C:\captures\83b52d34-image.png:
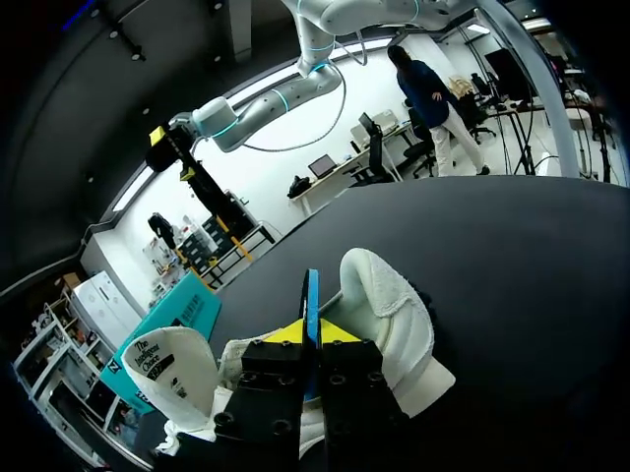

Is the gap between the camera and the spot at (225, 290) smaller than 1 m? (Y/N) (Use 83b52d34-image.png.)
Y

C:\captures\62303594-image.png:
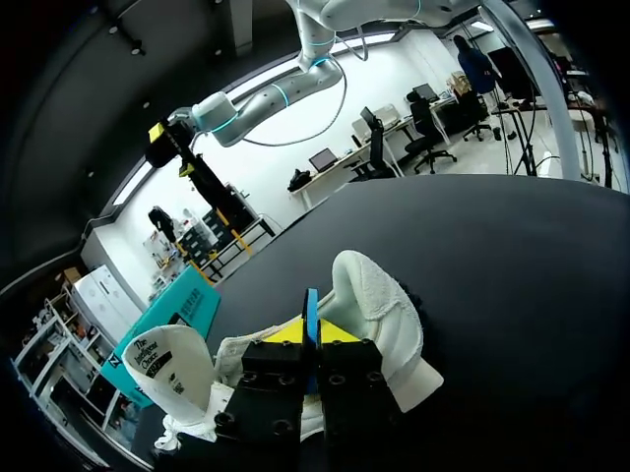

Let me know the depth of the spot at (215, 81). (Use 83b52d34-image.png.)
approx. 2.149 m

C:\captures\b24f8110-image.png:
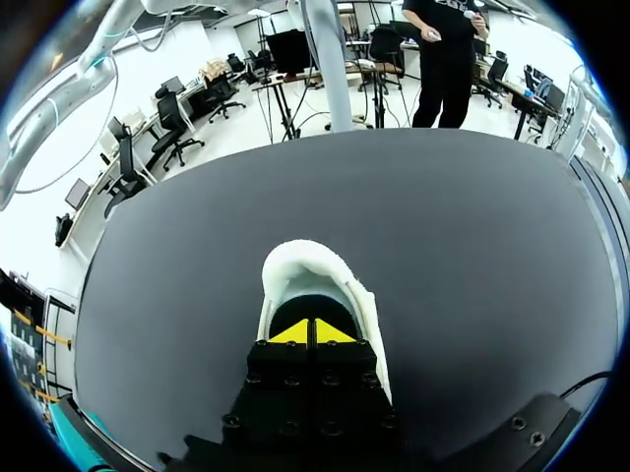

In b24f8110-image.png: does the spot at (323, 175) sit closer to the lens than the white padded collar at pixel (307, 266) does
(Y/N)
N

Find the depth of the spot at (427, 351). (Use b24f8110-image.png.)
approx. 0.158 m

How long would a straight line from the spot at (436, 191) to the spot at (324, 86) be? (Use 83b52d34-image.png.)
approx. 0.516 m

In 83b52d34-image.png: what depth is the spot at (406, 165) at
approx. 3.311 m

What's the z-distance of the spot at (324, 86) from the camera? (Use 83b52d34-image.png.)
approx. 0.563 m

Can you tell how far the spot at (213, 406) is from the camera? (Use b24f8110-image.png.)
approx. 0.161 m

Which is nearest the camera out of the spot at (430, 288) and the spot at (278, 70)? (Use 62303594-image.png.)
the spot at (430, 288)

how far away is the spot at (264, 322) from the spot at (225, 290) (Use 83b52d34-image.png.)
approx. 0.469 m

